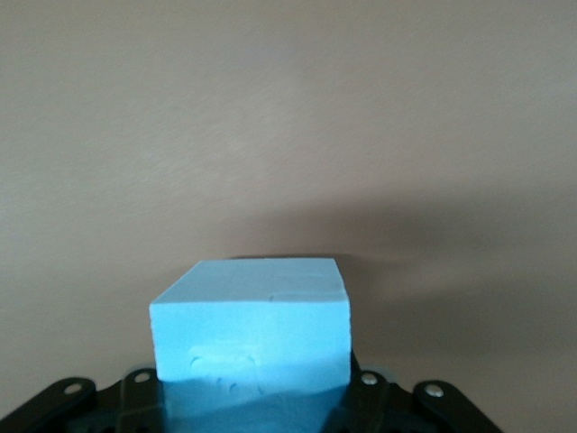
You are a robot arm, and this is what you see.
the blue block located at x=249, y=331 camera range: 10.6 cm.
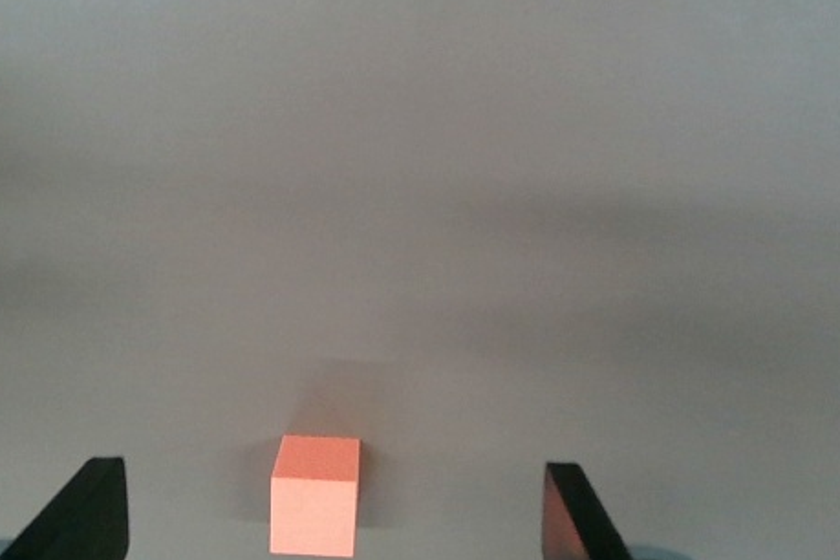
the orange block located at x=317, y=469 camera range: 50.5 cm.
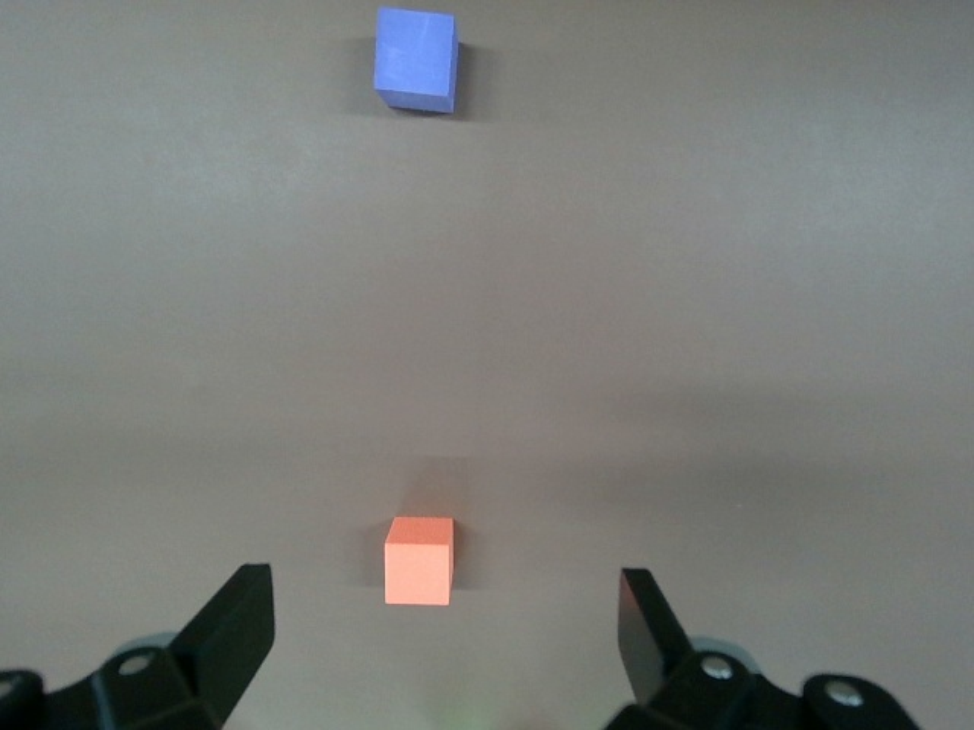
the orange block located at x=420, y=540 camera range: 55.0 cm.
